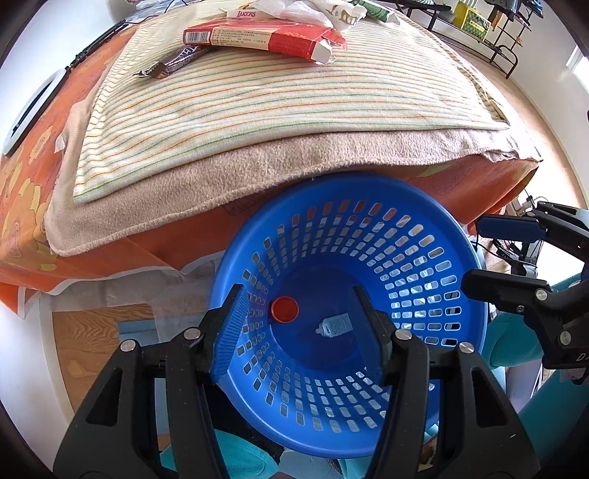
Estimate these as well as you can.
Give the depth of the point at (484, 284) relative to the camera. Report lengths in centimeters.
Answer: 8.5 centimeters
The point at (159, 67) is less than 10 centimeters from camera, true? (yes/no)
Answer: no
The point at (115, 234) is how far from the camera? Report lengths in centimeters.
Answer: 11.7 centimeters
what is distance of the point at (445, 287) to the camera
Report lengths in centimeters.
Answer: 21.1 centimeters
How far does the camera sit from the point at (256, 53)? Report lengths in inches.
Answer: 6.2 inches
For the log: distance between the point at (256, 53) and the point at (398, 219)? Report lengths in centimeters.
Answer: 22.1 centimeters
